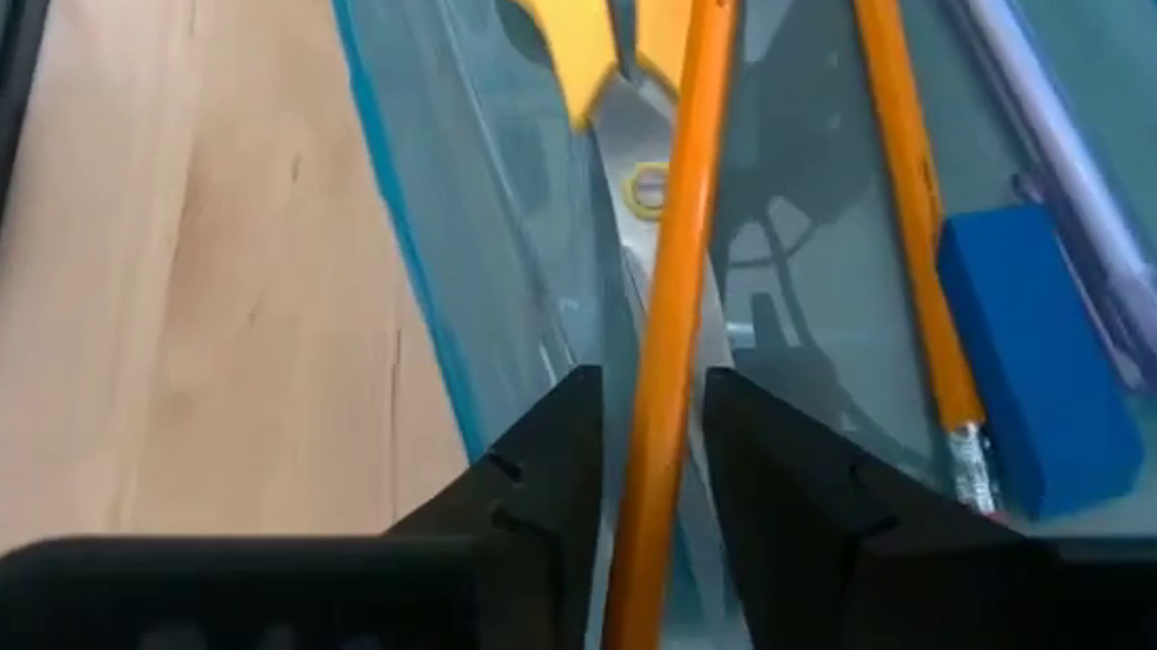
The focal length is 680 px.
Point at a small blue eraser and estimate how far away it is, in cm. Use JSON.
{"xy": [1057, 411], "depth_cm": 10.3}
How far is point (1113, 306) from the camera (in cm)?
10.8
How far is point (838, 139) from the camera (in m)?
0.127
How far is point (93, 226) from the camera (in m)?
0.171
